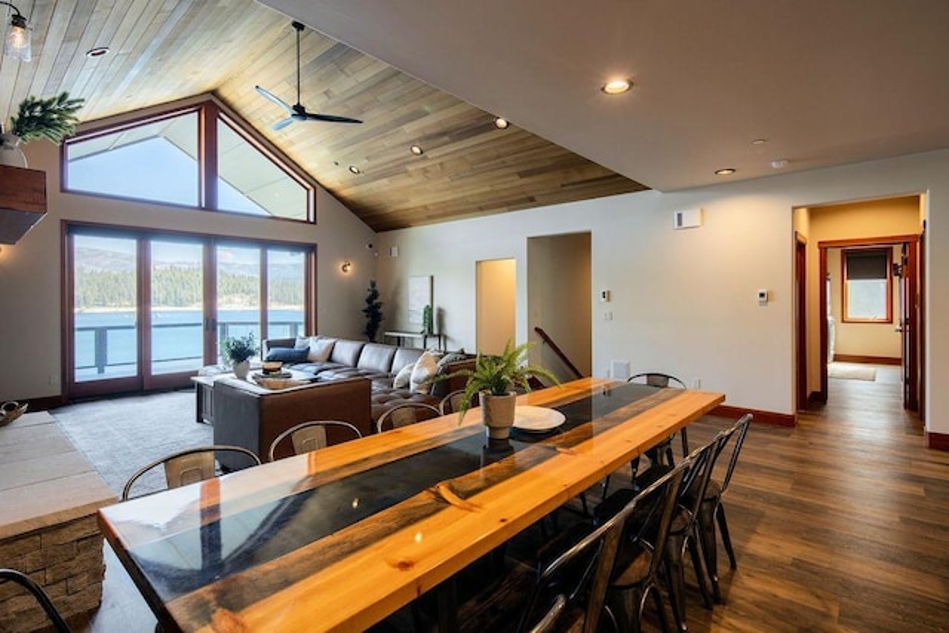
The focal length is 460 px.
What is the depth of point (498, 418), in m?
1.847
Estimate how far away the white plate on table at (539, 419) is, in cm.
208.5
